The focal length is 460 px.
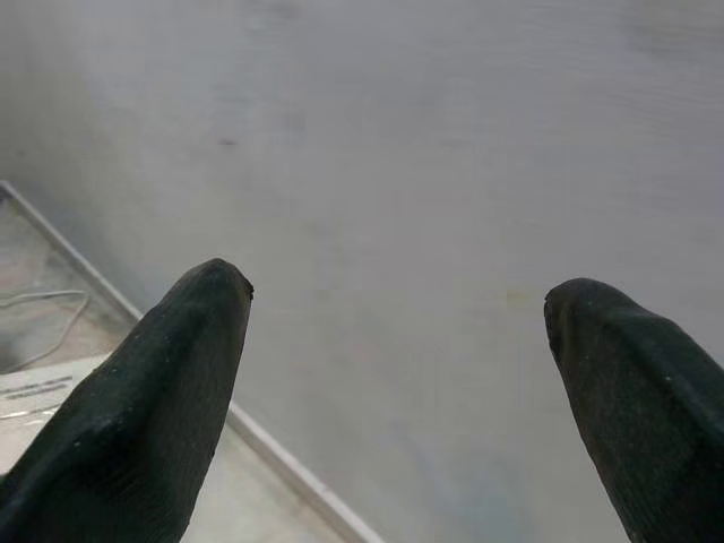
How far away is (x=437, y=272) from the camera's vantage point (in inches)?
14.07

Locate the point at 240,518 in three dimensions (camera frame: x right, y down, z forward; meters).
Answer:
(-0.217, 0.447, 0.800)

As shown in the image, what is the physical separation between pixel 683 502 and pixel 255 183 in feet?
1.490

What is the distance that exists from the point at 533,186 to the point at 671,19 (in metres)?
0.104

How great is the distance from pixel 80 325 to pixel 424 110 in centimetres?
109.7

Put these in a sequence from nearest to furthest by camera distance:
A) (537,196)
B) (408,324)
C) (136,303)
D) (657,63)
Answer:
(657,63) → (537,196) → (408,324) → (136,303)

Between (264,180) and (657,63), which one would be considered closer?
(657,63)

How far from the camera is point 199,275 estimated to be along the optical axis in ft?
0.281

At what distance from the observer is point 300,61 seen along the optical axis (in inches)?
13.83

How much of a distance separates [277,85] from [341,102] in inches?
2.84

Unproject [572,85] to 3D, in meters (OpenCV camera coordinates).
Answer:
(0.112, -0.096, 0.243)

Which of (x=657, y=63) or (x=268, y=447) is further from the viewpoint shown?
(x=268, y=447)

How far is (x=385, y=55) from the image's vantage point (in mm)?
302

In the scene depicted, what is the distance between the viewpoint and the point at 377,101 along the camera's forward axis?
321mm

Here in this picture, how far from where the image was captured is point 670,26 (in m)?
0.208

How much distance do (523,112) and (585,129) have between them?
3.6cm

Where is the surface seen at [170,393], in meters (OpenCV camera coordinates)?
(-0.027, 0.018, 0.063)

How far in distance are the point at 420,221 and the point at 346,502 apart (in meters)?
0.573

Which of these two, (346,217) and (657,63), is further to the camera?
(346,217)

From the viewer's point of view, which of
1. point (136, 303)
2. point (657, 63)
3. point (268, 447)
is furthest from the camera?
point (136, 303)

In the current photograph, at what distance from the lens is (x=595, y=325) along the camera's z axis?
0.268 ft

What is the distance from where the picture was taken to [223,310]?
0.273 ft

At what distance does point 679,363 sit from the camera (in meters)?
0.066
